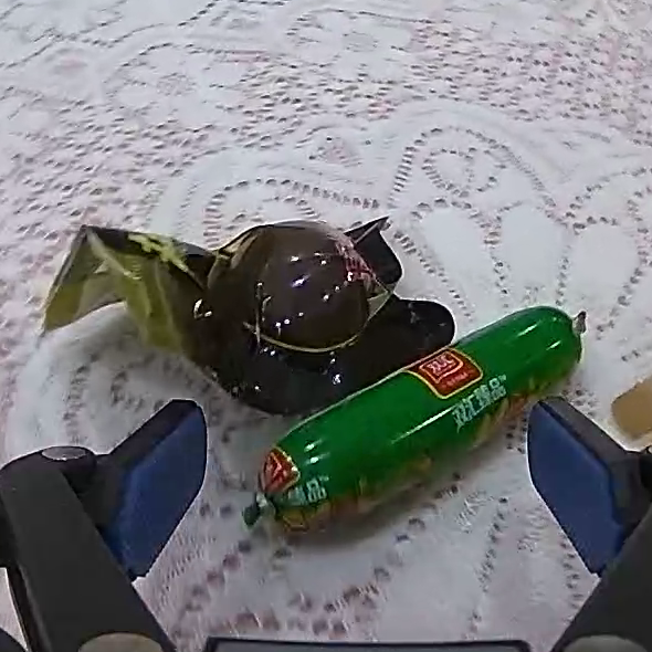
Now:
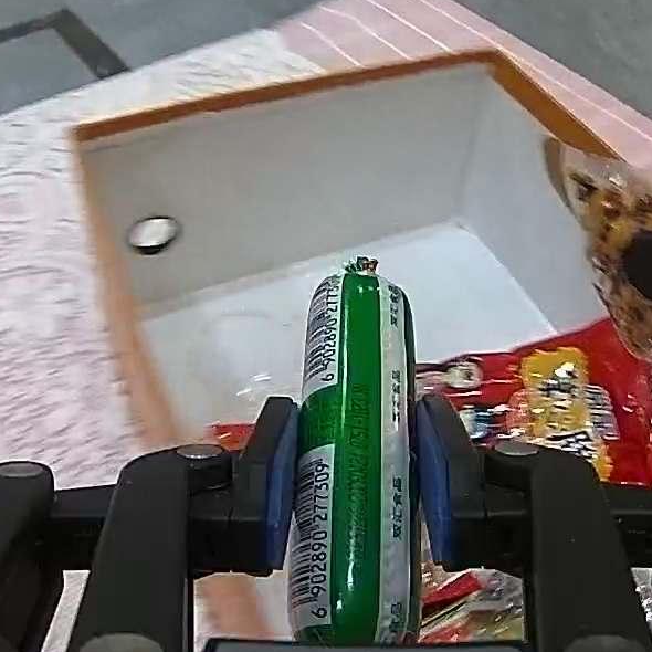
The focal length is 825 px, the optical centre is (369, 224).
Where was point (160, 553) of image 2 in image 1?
on the gripper
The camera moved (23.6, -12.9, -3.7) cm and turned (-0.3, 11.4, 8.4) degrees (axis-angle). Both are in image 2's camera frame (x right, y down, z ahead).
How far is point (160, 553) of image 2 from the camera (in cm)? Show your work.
In image 1: it moves with the camera, so can't triangulate
Depth ≈ 7.7 cm
